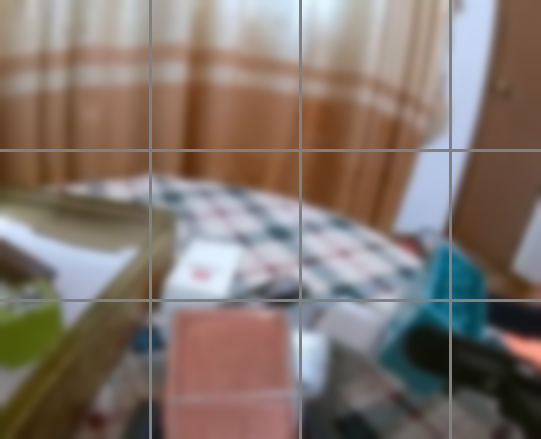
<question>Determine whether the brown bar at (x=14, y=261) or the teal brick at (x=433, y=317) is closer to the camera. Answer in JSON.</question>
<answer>{"answer": "teal brick"}</answer>
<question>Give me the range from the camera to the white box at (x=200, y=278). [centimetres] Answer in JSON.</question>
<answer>{"answer_cm": 24.2}</answer>
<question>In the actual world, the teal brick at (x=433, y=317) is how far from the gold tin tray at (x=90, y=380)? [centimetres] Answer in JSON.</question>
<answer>{"answer_cm": 15.8}</answer>
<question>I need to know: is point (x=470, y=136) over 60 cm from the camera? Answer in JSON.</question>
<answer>{"answer": true}</answer>
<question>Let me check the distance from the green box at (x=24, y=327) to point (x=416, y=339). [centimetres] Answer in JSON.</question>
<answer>{"answer_cm": 18.3}</answer>
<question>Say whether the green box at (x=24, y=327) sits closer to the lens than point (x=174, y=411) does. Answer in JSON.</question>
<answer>{"answer": false}</answer>
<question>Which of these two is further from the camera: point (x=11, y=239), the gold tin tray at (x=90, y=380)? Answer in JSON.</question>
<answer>{"answer": "point (x=11, y=239)"}</answer>
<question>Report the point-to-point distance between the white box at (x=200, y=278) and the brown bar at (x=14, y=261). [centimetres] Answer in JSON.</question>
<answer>{"answer_cm": 12.6}</answer>
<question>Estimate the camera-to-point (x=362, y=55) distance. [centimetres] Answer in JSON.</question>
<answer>{"answer_cm": 73.9}</answer>
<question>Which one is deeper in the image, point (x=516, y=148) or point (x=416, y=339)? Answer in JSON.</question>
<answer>{"answer": "point (x=516, y=148)"}</answer>
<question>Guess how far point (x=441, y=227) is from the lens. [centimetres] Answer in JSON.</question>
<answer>{"answer_cm": 138.1}</answer>
